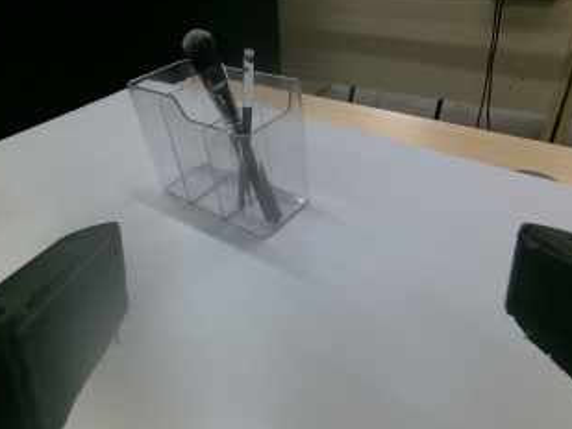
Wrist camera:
Q1. nearer the camera? point (487, 182) or point (411, 69)
A1. I'd say point (487, 182).

Q2. Estimate the camera's range to point (89, 89). Give it in centimetres.
A2. I'd say 90 centimetres.

Q3. What's the length of the vector from point (352, 172) to point (171, 324) (centimetres)?
A3. Roughly 20 centimetres in a straight line.

Q4. Order point (171, 324) and point (352, 172) by distance to the camera: which is closest?
A4. Point (171, 324) is the nearer one.

Q5. Estimate the distance between the camera and point (408, 307). Give it in centimetres.
A5. About 24 centimetres from the camera.

Q6. Checking: how far is point (261, 47) from my camera right now (centimetres)?
A6. It's roughly 132 centimetres from the lens.

Q7. What is the distance between point (261, 47) and point (487, 182), measured point to point (centimetres)?
A7. About 116 centimetres apart.

